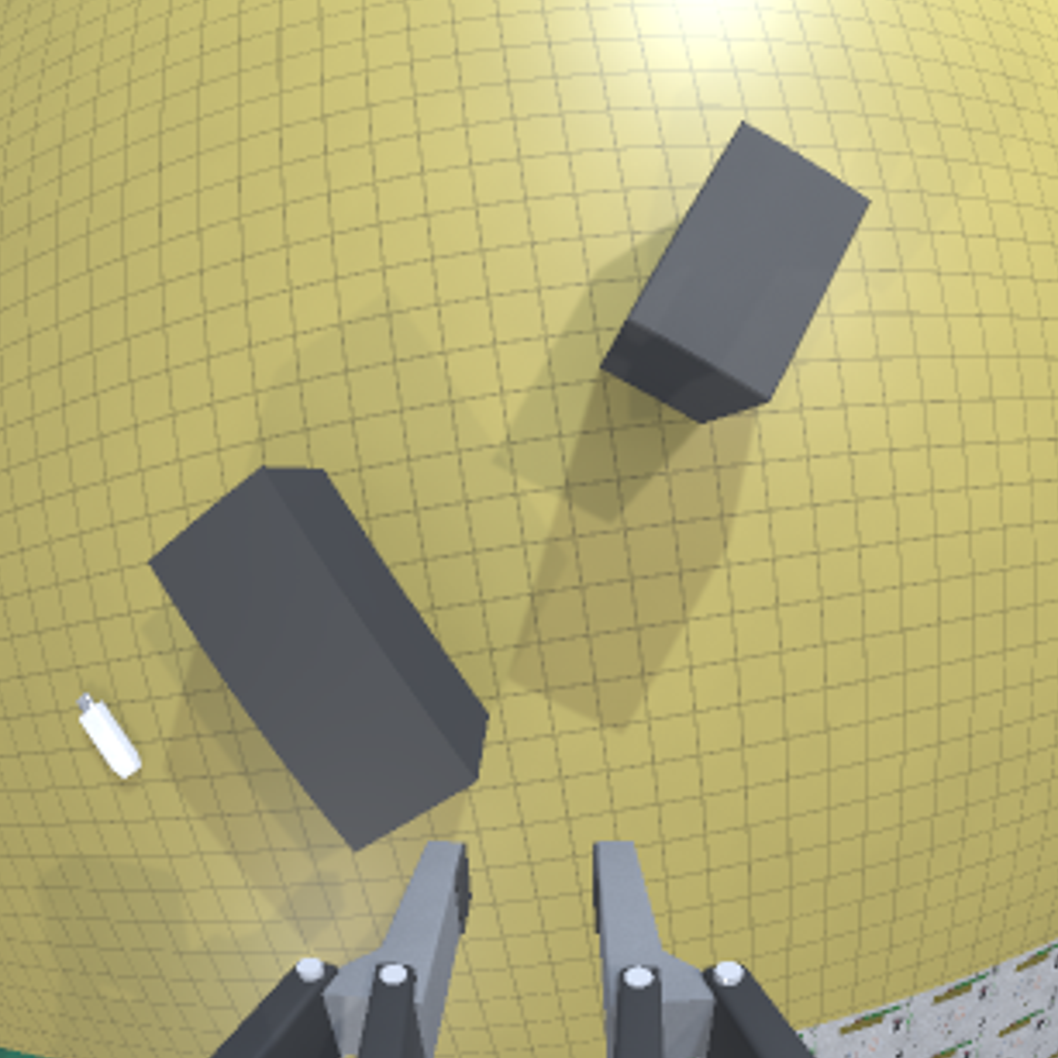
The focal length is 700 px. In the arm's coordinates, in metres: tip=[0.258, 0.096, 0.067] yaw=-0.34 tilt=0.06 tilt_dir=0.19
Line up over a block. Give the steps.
Block: at (325, 653)
Going straight down, the gripper lands at: (531, 710)
Offset right in the picture ≈ -0.060 m
Offset up in the picture ≈ 0.040 m
Picture right, in the arm's axes = (cos(yaw), sin(yaw)) = (cos(-0.34), sin(-0.34)) = (0.943, -0.333)
Picture up, in the arm's axes = (-sin(yaw), cos(yaw)) = (0.333, 0.943)
Move = offset right × picture right + offset up × picture up = -0.060 × (0.943, -0.333) + 0.040 × (0.333, 0.943) = (-0.043, 0.058) m
Goal = tip + move = (0.258, 0.096) + (-0.043, 0.058) = (0.215, 0.154) m
Distance to move = √((-0.043)² + 0.058²) = 0.072 m
Lined up already (within 0.02 m)? 0.072 ≥ 0.02, so no
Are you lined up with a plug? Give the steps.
Plug: at (108, 735)
Going straight down, the gripper lands at: (531, 710)
Offset right in the picture ≈ -0.185 m
Offset up in the picture ≈ -0.009 m
Picture right, in the arm's axes = (cos(yaw), sin(yaw)) = (cos(-0.34), sin(-0.34)) = (0.943, -0.333)
Picture up, in the arm's axes = (-sin(yaw), cos(yaw)) = (0.333, 0.943)
Move = offset right × picture right + offset up × picture up = -0.185 × (0.943, -0.333) + (-0.009) × (0.333, 0.943) = (-0.177, 0.053) m
Goal = tip + move = (0.258, 0.096) + (-0.177, 0.053) = (0.081, 0.149) m
Distance to move = √((-0.177)² + 0.053²) = 0.185 m
Lined up (within 0.02 m)? 0.185 ≥ 0.02, so no
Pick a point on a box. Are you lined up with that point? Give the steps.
Box: at (739, 280)
Going straight down, the gripper lands at: (531, 710)
Offset right in the picture ≈ 0.058 m
Offset up in the picture ≈ 0.141 m
Picture right, in the arm's axes = (cos(yaw), sin(yaw)) = (cos(-0.34), sin(-0.34)) = (0.943, -0.333)
Picture up, in the arm's axes = (-sin(yaw), cos(yaw)) = (0.333, 0.943)
Move = offset right × picture right + offset up × picture up = 0.058 × (0.943, -0.333) + 0.141 × (0.333, 0.943) = (0.102, 0.114) m
Goal = tip + move = (0.258, 0.096) + (0.102, 0.114) = (0.360, 0.210) m
Distance to move = √(0.102² + 0.114²) = 0.153 m
Lined up (within 0.02 m)? 0.153 ≥ 0.02, so no
